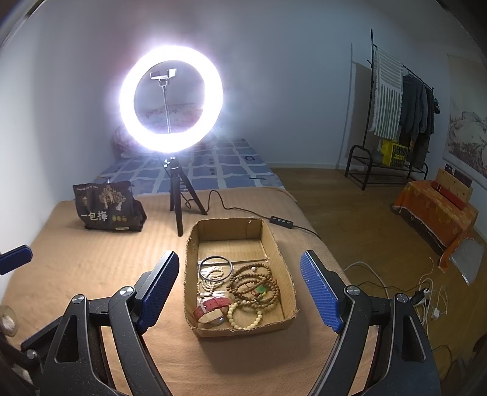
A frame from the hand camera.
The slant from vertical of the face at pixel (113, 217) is 19 deg.
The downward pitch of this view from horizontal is 29 deg.
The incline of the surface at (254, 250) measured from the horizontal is 1 deg.
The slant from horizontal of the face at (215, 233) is 83 deg.
